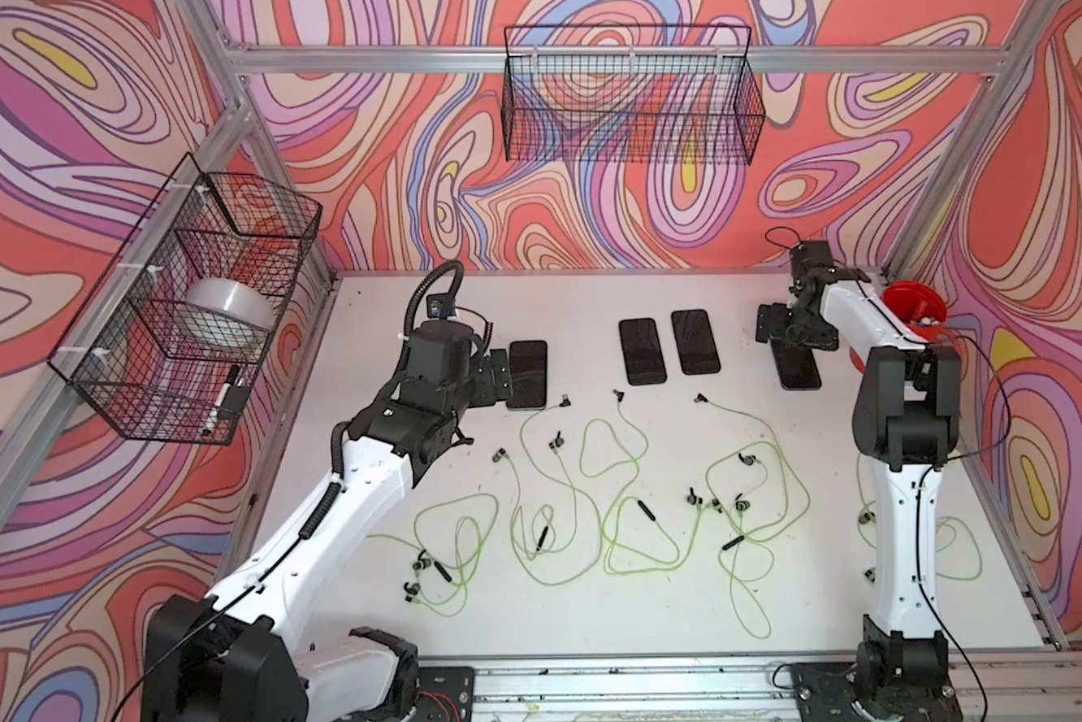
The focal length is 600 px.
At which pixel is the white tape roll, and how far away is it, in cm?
(223, 308), 74.2 cm
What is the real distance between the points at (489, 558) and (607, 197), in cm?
67.5
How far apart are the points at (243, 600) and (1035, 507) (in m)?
1.032
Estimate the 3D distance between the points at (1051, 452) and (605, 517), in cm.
64.8
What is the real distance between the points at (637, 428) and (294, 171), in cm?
76.0
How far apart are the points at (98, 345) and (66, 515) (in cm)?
19.0
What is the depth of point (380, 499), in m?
0.521
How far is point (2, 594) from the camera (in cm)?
57.6
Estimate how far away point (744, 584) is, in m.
0.843
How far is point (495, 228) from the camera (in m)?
1.187
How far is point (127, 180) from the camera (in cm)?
73.0
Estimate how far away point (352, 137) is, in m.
1.032
